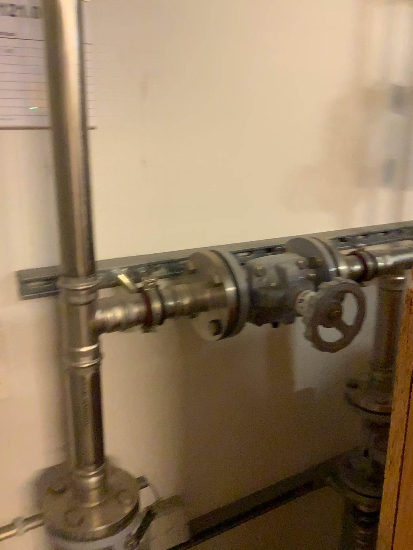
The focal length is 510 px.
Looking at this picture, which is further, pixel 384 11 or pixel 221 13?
pixel 384 11

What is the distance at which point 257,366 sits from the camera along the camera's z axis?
1279 mm

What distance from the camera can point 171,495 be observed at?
1.24m

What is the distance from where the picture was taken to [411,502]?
1.25 feet

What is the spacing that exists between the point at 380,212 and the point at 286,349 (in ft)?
1.45

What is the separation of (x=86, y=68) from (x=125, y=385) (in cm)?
64

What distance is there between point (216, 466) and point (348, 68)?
1.02m

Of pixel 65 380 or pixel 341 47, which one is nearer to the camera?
pixel 65 380

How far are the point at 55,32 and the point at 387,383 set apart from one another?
104cm

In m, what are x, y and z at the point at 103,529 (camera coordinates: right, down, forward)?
(-0.17, 0.41, 0.85)

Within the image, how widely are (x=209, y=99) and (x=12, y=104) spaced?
388 millimetres

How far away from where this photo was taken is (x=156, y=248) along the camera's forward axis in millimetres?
1057

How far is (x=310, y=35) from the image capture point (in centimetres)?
111

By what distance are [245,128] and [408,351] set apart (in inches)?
32.4

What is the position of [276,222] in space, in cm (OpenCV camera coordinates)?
(16, -12, 119)

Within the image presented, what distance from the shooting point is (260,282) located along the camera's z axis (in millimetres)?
913

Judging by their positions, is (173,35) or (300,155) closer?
(173,35)

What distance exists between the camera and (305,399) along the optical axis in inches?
55.3

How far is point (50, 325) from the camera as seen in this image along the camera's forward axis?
983 millimetres

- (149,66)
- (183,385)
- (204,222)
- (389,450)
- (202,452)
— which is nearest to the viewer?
(389,450)

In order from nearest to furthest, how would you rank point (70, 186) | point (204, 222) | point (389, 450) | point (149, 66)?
1. point (389, 450)
2. point (70, 186)
3. point (149, 66)
4. point (204, 222)

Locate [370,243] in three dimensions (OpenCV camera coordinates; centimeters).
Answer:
(36, -7, 114)

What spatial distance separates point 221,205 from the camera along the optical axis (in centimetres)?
111
